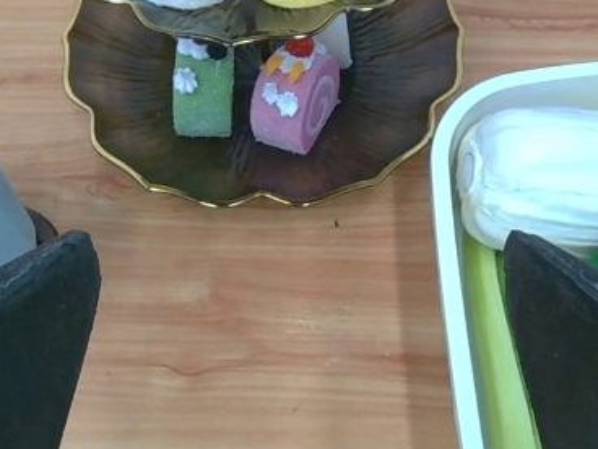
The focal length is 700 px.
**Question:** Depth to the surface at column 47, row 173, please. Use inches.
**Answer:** 16.9 inches

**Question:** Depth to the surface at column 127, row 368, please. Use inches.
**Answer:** 14.9 inches

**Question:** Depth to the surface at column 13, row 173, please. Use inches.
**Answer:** 16.9 inches

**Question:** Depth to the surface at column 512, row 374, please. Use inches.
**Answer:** 13.8 inches

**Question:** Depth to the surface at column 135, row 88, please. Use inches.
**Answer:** 17.2 inches

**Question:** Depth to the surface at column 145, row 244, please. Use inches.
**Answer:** 16.1 inches

